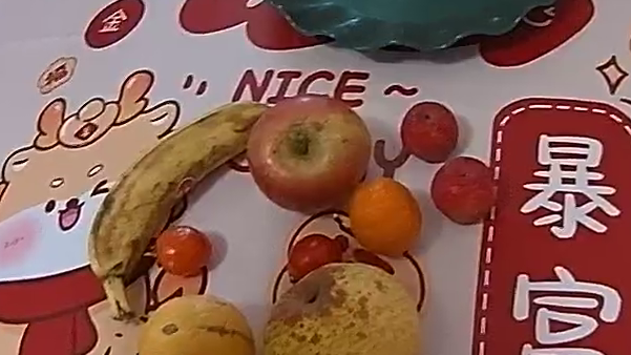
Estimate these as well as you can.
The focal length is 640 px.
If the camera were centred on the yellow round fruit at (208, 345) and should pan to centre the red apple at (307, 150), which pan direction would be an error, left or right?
left

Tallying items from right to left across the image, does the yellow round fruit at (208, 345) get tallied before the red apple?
no

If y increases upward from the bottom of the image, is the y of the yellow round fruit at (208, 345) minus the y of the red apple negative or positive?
negative

